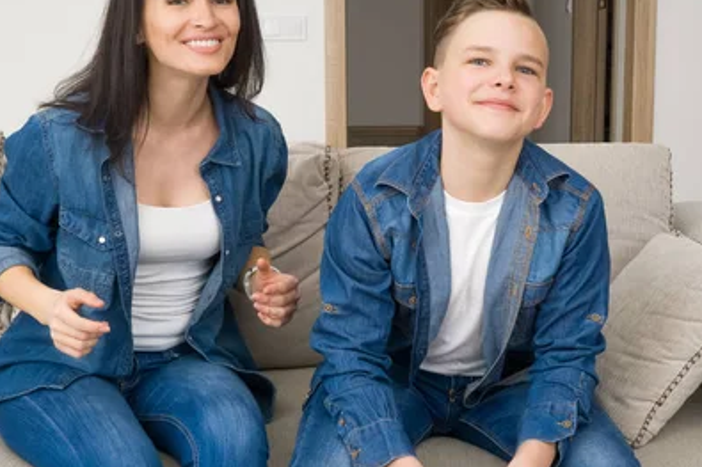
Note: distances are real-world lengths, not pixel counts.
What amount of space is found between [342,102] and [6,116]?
3.63 ft

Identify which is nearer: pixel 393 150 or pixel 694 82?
pixel 393 150

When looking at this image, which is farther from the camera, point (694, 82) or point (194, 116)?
point (694, 82)

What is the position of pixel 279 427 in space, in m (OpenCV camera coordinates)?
(-0.11, 0.30, 1.85)

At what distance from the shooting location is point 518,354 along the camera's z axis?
1.77 meters

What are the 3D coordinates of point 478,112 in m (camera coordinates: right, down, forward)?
(0.17, -0.16, 1.60)

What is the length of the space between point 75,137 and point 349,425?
588 mm

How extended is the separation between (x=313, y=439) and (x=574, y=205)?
485mm

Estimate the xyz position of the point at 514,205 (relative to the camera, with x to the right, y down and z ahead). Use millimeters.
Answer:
(226, -39, 1674)

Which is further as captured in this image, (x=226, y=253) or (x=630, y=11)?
(x=630, y=11)

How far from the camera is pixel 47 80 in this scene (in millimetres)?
3964

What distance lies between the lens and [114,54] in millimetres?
1748

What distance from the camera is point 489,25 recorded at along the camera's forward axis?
5.33 feet

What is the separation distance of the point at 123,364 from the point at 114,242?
0.18m

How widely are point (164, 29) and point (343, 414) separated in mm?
608

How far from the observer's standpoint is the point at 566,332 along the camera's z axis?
1.65 m

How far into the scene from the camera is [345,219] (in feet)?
5.49

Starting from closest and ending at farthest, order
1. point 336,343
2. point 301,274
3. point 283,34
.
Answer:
point 336,343 < point 301,274 < point 283,34

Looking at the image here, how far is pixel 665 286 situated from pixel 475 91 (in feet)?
1.61

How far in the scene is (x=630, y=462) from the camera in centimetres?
156

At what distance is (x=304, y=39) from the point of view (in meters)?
3.96

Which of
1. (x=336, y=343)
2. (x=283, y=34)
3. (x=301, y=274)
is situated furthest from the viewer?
(x=283, y=34)

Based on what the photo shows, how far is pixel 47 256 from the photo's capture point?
5.93ft
